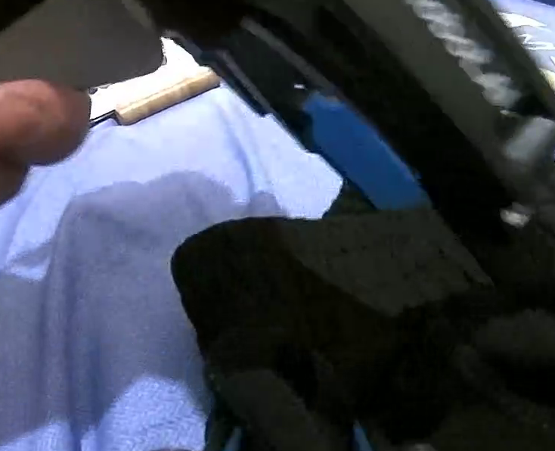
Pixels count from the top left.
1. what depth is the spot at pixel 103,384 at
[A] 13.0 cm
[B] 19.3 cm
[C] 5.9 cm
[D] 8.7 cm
B
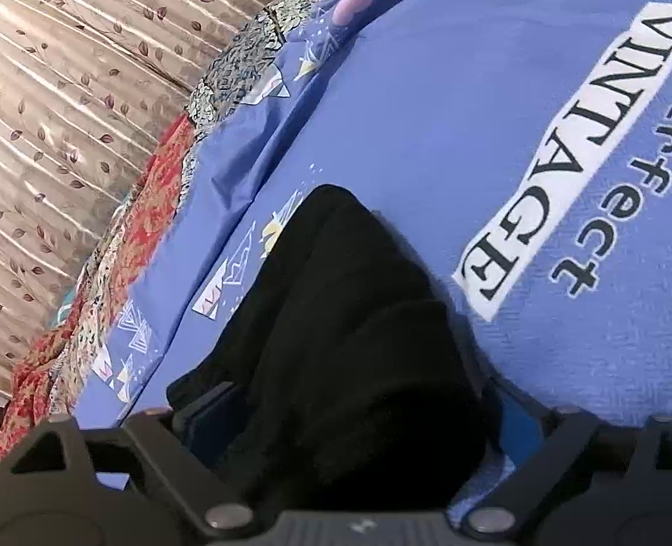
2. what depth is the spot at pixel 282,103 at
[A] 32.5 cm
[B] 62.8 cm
B
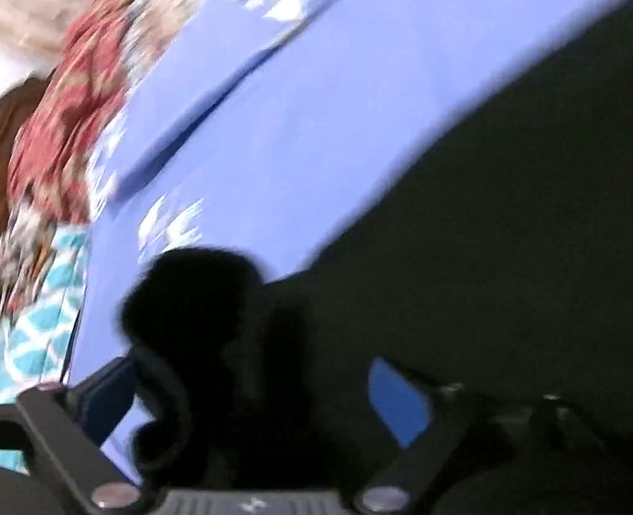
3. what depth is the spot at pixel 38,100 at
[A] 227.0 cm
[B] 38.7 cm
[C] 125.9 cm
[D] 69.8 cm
C
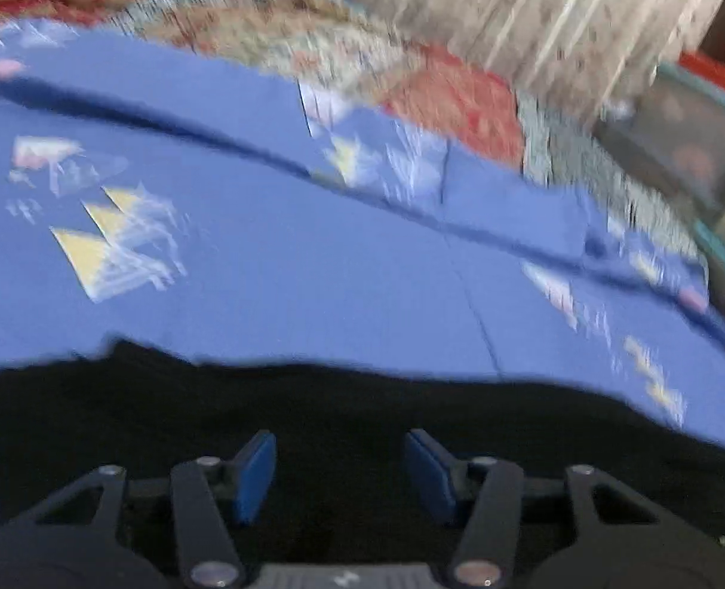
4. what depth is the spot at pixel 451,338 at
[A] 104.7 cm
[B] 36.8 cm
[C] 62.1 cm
B
